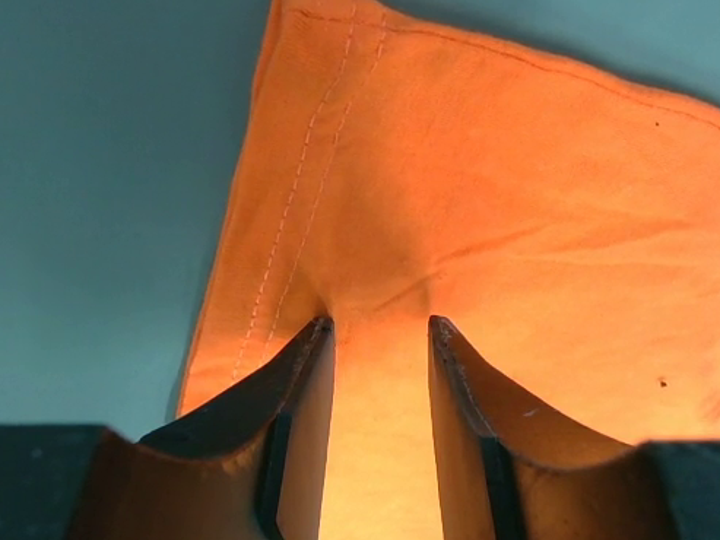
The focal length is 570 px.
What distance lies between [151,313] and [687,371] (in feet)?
0.60

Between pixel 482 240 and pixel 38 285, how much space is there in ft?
0.34

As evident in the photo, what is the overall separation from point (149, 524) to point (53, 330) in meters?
0.11

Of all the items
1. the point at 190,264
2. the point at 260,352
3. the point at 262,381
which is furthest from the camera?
the point at 260,352

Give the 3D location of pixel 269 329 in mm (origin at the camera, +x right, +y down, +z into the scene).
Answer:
(-23, 15, 146)

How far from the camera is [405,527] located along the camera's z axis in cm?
23.2

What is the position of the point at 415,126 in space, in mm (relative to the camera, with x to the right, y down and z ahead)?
(11, -30, 116)

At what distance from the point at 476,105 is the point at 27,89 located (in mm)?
84

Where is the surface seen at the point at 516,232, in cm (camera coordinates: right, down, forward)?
(3.9, -0.9, 14.1)

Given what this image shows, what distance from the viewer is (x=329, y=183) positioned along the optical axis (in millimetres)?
122

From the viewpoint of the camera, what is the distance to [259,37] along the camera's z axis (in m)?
0.10

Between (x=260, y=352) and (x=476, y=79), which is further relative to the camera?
(x=260, y=352)

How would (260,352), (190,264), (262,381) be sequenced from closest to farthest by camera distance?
(262,381), (190,264), (260,352)

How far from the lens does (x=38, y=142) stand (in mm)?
106

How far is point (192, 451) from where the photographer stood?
7.0cm

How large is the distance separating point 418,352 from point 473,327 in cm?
1.7

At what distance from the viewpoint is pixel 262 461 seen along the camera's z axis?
6.2cm

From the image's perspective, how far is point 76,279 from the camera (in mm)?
127

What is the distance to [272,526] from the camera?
6.9cm

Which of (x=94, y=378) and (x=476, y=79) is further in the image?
(x=94, y=378)

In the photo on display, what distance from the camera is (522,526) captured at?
0.06m

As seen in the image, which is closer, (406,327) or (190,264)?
(190,264)
